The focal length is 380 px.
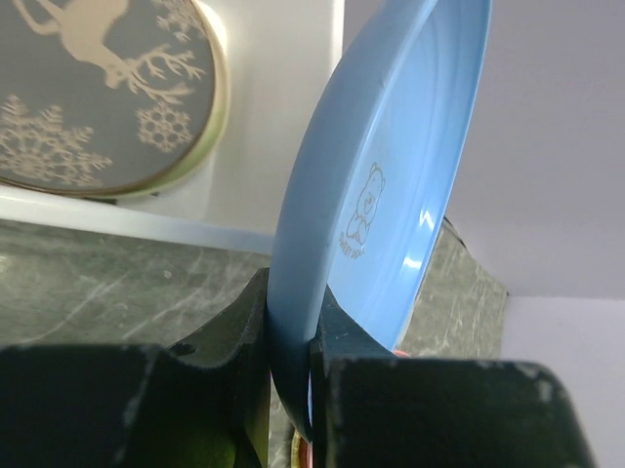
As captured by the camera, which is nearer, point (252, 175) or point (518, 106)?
point (252, 175)

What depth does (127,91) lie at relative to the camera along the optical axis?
294 millimetres

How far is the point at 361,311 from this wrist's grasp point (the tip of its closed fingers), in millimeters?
78

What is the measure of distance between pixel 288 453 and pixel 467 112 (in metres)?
0.405

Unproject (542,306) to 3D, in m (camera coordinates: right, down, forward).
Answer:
(0.537, 0.163, 0.879)

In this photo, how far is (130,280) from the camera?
335 millimetres

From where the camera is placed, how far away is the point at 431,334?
26.22 inches

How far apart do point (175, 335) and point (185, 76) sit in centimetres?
23.2

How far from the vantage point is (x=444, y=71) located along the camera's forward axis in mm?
197

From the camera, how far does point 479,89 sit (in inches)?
16.71

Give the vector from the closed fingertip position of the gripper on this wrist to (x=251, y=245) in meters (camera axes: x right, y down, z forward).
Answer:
(-0.029, -0.013, 0.072)

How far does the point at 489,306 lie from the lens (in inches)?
33.04

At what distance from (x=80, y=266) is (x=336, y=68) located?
11.65 inches

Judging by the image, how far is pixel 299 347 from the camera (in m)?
0.095

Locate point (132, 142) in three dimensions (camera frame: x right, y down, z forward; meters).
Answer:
(-0.136, -0.071, 0.289)

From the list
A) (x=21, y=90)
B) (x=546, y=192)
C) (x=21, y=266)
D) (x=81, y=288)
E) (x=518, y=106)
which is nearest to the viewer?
(x=21, y=90)

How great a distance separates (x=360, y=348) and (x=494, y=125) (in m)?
0.473

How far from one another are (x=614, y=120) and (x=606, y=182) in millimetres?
123

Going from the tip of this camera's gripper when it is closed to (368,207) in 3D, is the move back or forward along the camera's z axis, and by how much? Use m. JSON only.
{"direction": "forward", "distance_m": 0.034}

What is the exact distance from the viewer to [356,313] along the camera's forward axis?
209 millimetres

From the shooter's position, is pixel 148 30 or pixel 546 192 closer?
pixel 148 30

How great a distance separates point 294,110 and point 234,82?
98mm

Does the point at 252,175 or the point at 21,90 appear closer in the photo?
the point at 21,90

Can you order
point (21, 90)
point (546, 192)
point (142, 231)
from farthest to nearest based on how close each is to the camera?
point (546, 192)
point (21, 90)
point (142, 231)

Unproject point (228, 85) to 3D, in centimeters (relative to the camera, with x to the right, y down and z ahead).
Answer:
(-7.7, -14.0, 35.2)

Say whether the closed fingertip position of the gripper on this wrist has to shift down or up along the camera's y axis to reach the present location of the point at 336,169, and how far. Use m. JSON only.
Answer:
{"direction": "up", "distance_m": 0.033}

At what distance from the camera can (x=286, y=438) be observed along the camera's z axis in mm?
438
